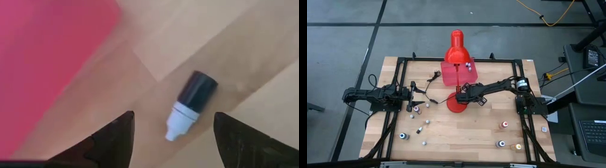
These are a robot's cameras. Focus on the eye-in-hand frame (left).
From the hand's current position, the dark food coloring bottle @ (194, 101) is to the right.
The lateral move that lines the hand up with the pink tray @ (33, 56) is 13.3 centimeters left.
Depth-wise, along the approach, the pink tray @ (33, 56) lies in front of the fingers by 9.3 centimeters.
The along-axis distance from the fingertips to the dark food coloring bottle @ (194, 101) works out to 2.1 centimeters.
